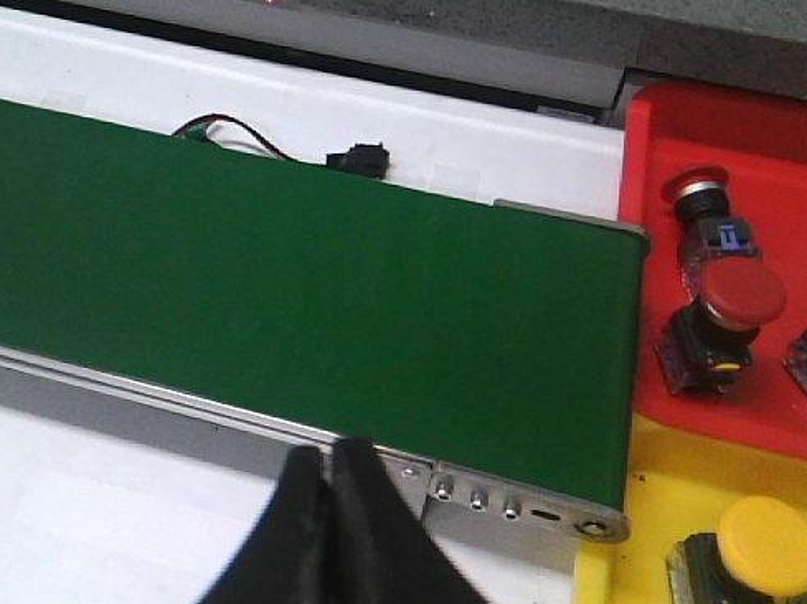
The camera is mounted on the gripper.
**Question:** If the left and right halves of the photo were swapped, would the yellow-capped btn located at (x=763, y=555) end up in the right half?
**Answer:** no

**Question:** Relative to the yellow-capped btn, is a leftward gripper move in the camera view a move away from or toward it?
**Answer:** away from

